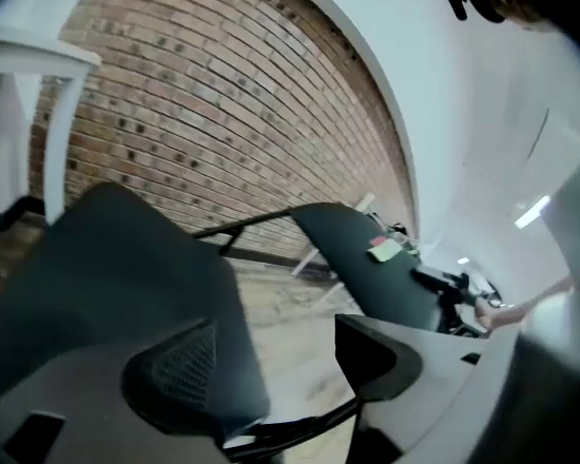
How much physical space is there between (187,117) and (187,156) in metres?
0.161

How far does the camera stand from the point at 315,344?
86.8 centimetres

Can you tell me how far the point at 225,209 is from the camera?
2.635 ft

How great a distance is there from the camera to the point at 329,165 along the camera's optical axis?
0.943m

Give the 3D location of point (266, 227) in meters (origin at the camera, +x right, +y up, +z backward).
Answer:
(-0.153, 0.031, -1.022)

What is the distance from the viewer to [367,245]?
13.14 inches

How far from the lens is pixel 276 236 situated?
1121mm

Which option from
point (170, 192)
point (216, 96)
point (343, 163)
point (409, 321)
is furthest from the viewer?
point (343, 163)

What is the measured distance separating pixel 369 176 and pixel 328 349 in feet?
4.229

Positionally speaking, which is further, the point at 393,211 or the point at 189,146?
the point at 393,211

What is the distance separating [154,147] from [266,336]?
101.0 centimetres

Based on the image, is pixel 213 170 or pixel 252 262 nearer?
pixel 213 170

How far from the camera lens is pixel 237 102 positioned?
1.745 ft

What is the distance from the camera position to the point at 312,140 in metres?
0.795

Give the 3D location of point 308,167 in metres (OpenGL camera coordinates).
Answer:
(0.109, 0.372, -0.886)

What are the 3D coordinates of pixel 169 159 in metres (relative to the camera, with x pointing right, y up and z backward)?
(-0.495, 0.311, -0.530)

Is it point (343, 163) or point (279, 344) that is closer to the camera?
point (279, 344)

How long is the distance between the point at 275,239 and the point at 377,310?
0.929 meters

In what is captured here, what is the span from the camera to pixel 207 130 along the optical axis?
0.541 metres

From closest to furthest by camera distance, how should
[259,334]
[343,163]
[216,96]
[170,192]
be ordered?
[216,96]
[170,192]
[259,334]
[343,163]

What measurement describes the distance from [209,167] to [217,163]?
41 mm

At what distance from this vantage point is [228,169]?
2.249 ft

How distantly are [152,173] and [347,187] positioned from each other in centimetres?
117.9
